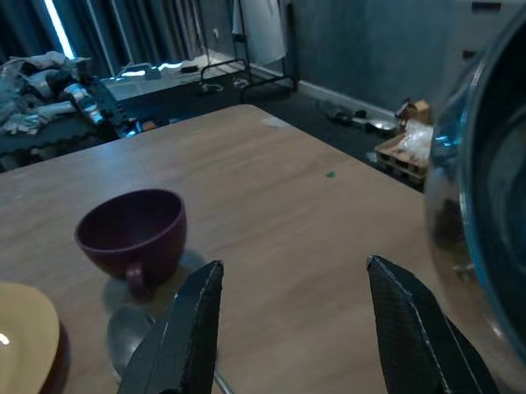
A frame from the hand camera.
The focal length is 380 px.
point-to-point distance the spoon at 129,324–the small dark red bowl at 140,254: 0.053 meters
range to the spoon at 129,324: 0.284 meters
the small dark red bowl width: 0.093 meters
